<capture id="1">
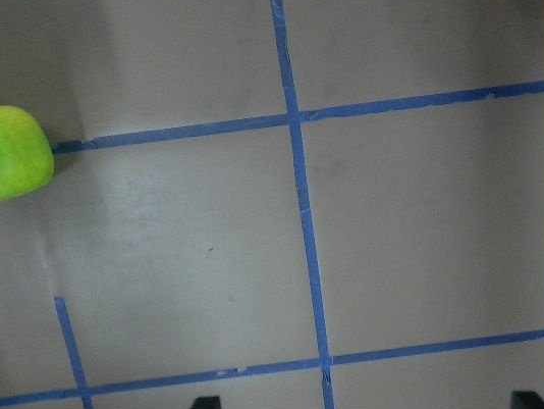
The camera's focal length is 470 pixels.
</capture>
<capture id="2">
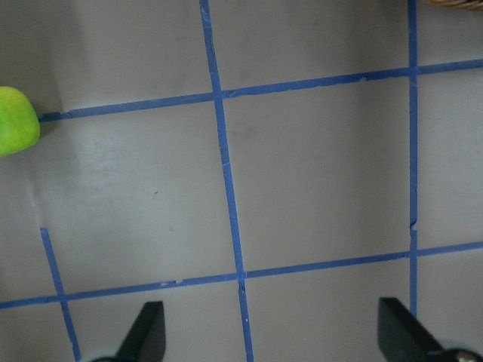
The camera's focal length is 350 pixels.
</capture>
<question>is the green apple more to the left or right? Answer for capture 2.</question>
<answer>left</answer>
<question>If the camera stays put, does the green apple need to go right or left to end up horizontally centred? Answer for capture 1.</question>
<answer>right</answer>
